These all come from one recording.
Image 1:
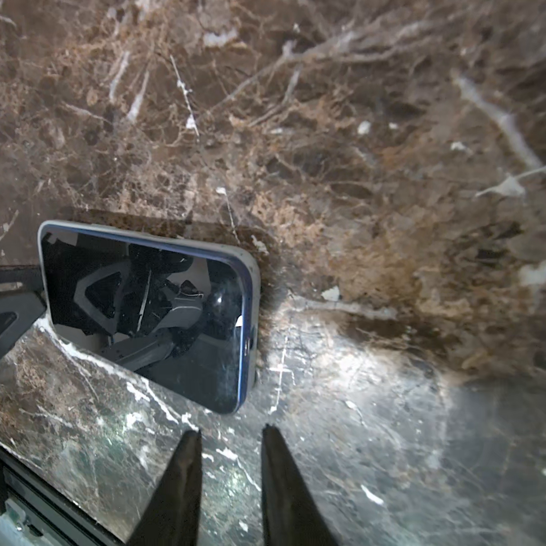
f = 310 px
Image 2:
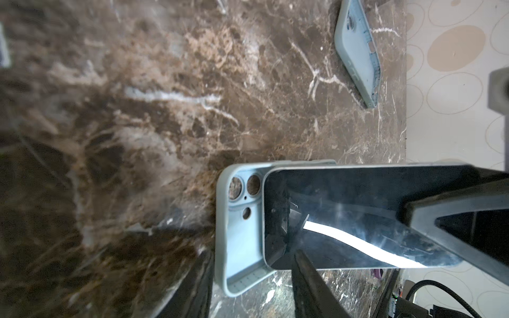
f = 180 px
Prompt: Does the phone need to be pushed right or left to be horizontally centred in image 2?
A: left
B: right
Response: A: left

